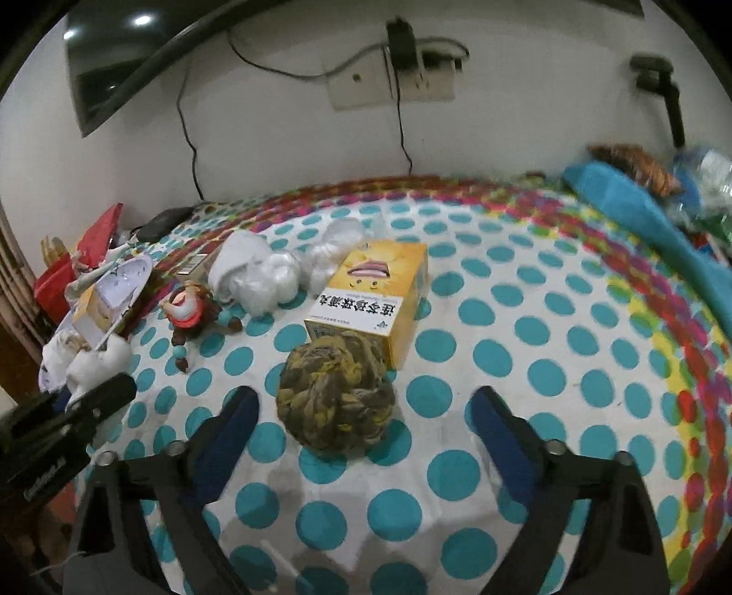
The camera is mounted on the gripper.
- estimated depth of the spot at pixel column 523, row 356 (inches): 5.6
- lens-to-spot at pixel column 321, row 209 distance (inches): 13.3
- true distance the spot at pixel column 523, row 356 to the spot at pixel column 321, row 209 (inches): 11.4
